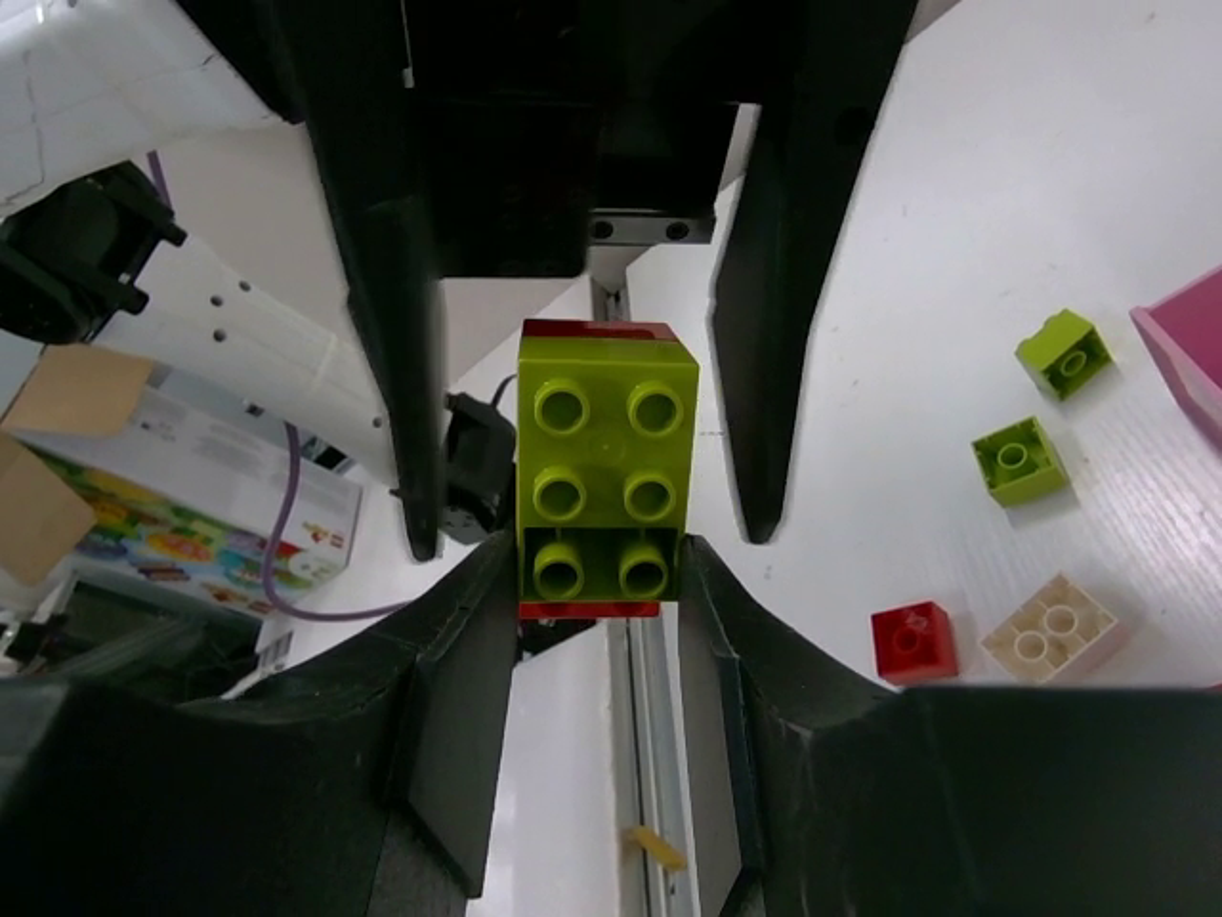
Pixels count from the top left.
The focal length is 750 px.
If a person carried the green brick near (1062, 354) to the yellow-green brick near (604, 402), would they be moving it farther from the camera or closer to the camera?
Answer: closer
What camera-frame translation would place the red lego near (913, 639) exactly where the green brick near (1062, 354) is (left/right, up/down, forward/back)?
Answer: right by 7.5 cm; up by 13.6 cm; forward by 0.6 cm
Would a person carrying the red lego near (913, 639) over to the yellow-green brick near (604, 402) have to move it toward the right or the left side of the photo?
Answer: left
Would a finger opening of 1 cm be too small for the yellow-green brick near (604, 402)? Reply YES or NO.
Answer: YES
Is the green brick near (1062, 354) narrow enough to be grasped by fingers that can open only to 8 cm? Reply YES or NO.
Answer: YES
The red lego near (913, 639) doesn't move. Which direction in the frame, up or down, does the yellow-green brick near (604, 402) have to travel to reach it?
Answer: down
